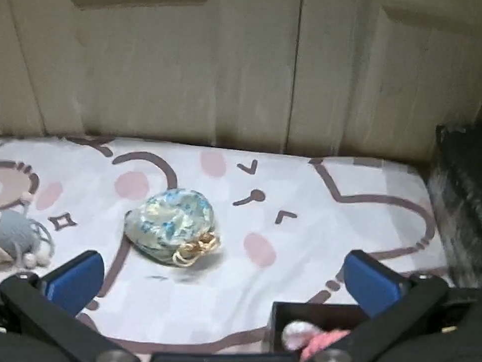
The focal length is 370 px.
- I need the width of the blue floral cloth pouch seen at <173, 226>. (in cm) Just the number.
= 8.3
